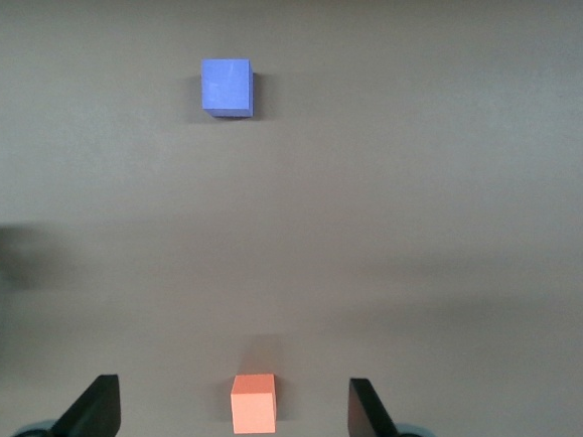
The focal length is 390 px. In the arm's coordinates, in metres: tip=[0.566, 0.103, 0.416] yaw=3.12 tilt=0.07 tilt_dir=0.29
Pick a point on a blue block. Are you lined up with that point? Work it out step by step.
Blue block: pixel (228, 78)
Going straight down, the gripper lands at: (271, 245)
Offset right in the picture ≈ -0.050 m
Offset up in the picture ≈ 0.220 m
Picture right, in the arm's axes = (cos(yaw), sin(yaw)) = (cos(3.12), sin(3.12)) = (-1.000, 0.022)
Picture up, in the arm's axes = (-sin(yaw), cos(yaw)) = (-0.022, -1.000)
Move = offset right × picture right + offset up × picture up = -0.050 × (-1.000, 0.022) + 0.220 × (-0.022, -1.000) = (0.045, -0.221) m
Goal = tip + move = (0.566, 0.103) + (0.045, -0.221) = (0.611, -0.118) m
Distance to move = √(0.045² + (-0.221)²) = 0.226 m
Lined up (within 0.02 m)? 0.226 ≥ 0.02, so no
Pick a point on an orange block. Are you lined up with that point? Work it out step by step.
Orange block: pixel (253, 395)
Going straight down, the gripper lands at: (271, 245)
Offset right in the picture ≈ -0.026 m
Offset up in the picture ≈ -0.212 m
Picture right, in the arm's axes = (cos(yaw), sin(yaw)) = (cos(3.12), sin(3.12)) = (-1.000, 0.022)
Picture up, in the arm's axes = (-sin(yaw), cos(yaw)) = (-0.022, -1.000)
Move = offset right × picture right + offset up × picture up = -0.026 × (-1.000, 0.022) + (-0.212) × (-0.022, -1.000) = (0.031, 0.211) m
Goal = tip + move = (0.566, 0.103) + (0.031, 0.211) = (0.597, 0.314) m
Distance to move = √(0.031² + 0.211²) = 0.213 m
Lined up (within 0.02 m)? 0.213 ≥ 0.02, so no
